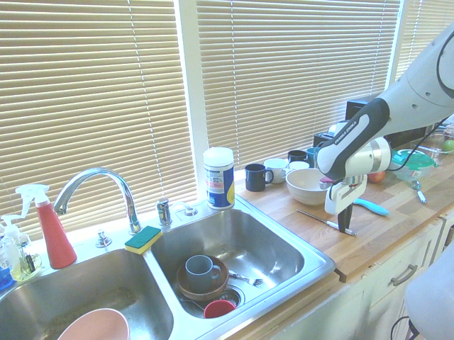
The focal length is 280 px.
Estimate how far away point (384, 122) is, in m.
0.526
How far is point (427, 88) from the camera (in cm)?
45.3
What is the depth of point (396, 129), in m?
0.530
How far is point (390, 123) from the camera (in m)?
0.523
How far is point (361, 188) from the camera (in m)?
0.874
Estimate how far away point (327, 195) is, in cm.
78.5
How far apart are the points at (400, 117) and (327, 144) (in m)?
0.186
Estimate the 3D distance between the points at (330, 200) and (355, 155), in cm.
16.7
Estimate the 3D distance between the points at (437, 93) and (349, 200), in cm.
43.7
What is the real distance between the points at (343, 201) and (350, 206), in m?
0.078
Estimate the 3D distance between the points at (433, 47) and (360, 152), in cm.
27.7
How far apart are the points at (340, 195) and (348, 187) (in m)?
0.049
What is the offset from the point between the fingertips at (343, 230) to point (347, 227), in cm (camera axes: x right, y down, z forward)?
0.8, -1.3, -0.7
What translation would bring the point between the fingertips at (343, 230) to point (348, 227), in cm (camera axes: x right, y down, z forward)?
1.2, -1.3, -0.8
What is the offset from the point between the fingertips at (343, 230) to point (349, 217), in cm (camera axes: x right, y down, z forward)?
1.0, -4.6, -1.9
